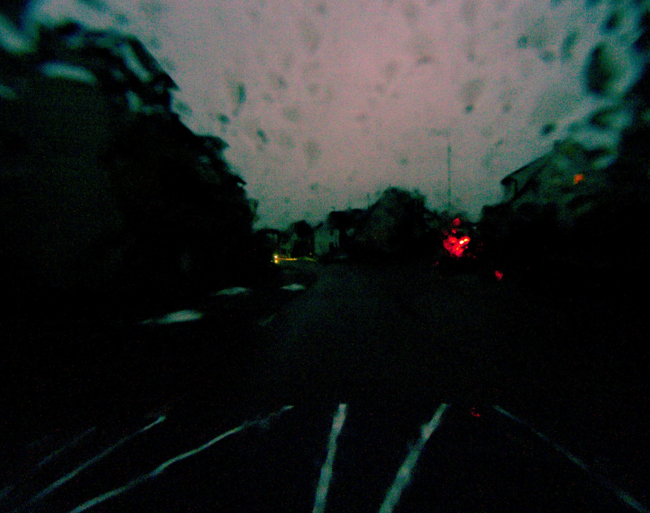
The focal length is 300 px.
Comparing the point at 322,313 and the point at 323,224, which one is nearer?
the point at 322,313

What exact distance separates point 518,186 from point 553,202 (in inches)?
137

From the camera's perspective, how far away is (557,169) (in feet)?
72.7

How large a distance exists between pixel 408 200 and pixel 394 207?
1.90 metres

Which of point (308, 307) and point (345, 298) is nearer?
point (308, 307)

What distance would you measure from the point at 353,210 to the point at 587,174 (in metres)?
37.6

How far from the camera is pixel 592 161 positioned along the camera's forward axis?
21.2 metres

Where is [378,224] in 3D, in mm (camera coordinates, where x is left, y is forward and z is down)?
(-6715, 37198, -4048)

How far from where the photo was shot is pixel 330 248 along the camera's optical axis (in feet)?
179

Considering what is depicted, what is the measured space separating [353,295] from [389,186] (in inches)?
1074

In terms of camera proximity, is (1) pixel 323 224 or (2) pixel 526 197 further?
(1) pixel 323 224

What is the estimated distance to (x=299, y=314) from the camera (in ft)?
27.2

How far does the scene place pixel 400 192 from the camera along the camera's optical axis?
36.0m

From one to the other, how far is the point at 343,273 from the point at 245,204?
13010 mm

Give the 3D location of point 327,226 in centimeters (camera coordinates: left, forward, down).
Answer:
(-45, 5443, -546)

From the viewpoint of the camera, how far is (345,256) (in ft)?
116

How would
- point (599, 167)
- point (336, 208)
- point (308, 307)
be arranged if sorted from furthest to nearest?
point (336, 208) > point (599, 167) > point (308, 307)

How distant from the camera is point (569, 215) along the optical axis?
22.1m

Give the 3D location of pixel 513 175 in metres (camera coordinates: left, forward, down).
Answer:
(-16.55, 25.30, -7.12)

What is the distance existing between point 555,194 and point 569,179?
1353mm

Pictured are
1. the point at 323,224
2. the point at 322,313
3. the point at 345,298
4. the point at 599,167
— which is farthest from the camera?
the point at 323,224

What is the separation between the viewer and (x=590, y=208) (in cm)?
1381

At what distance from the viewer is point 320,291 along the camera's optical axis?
12996 mm
